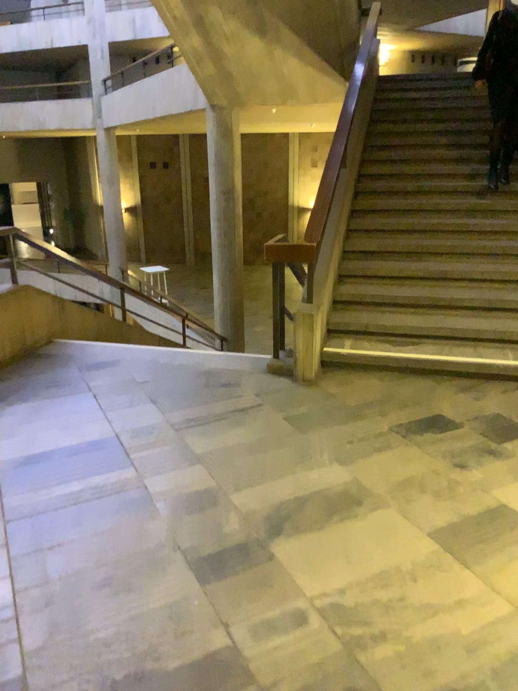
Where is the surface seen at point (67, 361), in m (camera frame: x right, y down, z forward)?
(-1.45, 0.18, 4.34)

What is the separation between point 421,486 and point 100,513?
1453mm

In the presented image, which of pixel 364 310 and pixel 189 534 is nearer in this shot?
pixel 189 534

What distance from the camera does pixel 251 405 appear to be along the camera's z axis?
354cm

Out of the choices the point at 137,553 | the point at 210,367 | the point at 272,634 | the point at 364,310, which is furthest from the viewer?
the point at 364,310

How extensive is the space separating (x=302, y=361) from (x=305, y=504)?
138 centimetres

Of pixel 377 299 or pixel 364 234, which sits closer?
pixel 377 299

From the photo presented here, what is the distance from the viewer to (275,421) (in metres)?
3.33

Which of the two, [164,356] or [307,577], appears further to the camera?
[164,356]

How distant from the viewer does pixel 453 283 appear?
14.9 feet

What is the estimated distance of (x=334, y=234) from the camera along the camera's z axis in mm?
4043

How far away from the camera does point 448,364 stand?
3.99 meters

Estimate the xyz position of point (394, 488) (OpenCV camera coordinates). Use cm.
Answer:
(63, 69, 263)

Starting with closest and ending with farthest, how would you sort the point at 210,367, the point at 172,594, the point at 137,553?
the point at 172,594 < the point at 137,553 < the point at 210,367

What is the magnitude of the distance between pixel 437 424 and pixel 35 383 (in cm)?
265

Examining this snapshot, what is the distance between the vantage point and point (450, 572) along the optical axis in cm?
210

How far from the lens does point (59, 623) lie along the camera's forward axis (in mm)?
1888

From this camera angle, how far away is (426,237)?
4.86 meters

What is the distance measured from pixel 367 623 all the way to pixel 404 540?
486 mm

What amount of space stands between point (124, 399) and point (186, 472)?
1.03 m

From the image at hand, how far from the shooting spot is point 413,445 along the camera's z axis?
3.02m

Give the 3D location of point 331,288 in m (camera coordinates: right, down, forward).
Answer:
(0.59, -0.39, 4.58)

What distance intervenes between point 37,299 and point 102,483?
2.37 m
